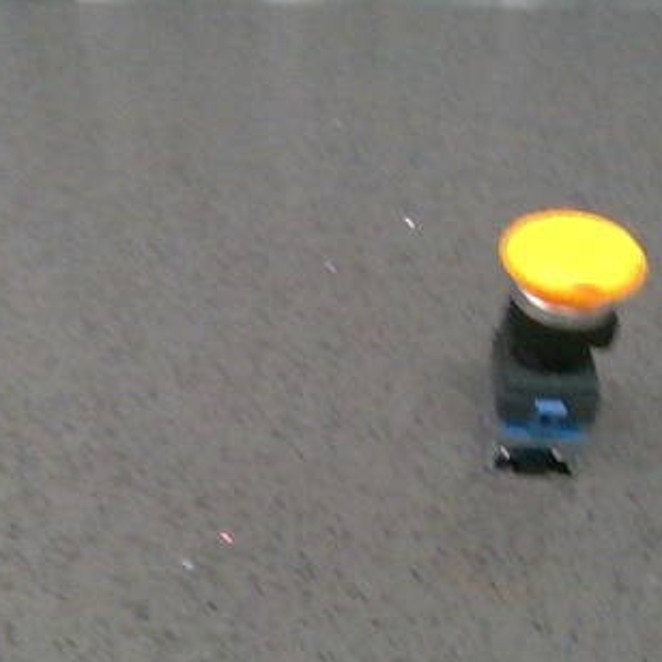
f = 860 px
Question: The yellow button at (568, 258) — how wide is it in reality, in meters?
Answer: Around 0.038 meters

